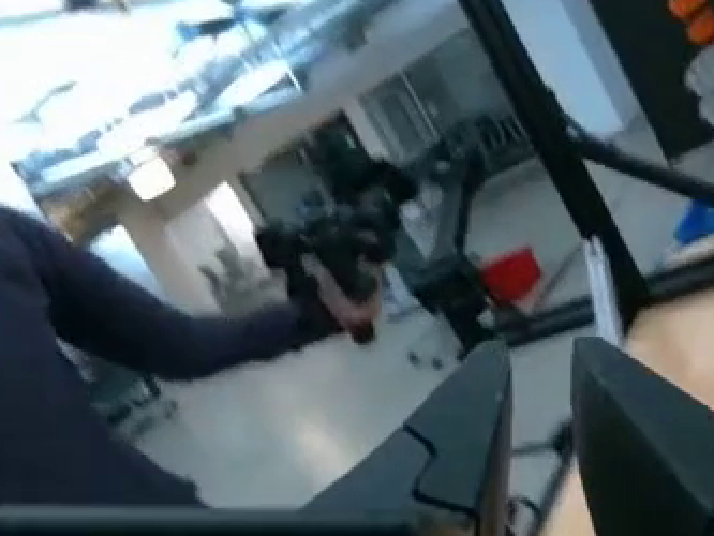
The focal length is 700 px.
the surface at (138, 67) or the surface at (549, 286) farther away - the surface at (138, 67)
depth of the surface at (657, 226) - 3.6 m
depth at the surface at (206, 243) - 5.5 m
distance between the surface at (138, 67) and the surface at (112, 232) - 1.2 m
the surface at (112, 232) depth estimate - 5.4 m
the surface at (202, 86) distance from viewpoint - 5.4 m
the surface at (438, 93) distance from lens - 5.3 m
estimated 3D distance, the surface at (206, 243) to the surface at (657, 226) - 3.3 m
